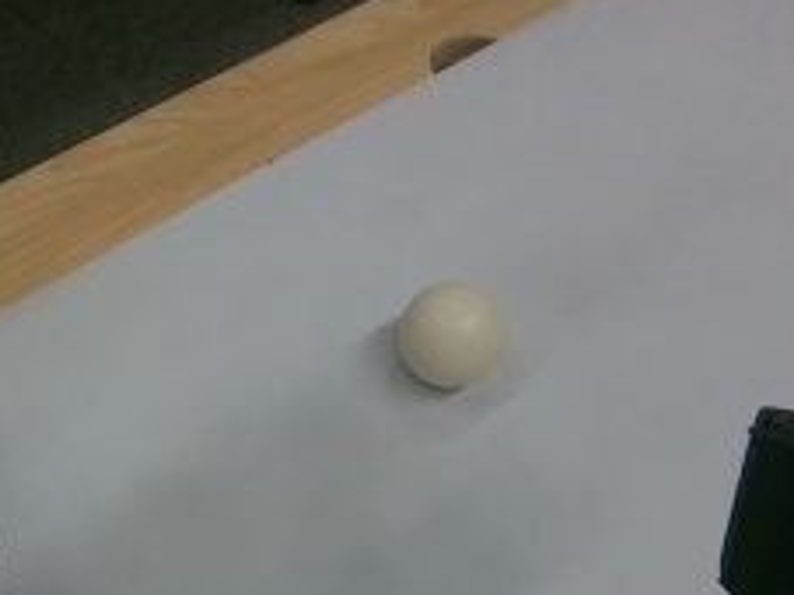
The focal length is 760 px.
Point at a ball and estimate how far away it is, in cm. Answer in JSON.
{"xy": [449, 330], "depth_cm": 27.5}
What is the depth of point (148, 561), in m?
0.272
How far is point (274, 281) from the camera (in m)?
0.334
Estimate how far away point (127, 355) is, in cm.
31.8
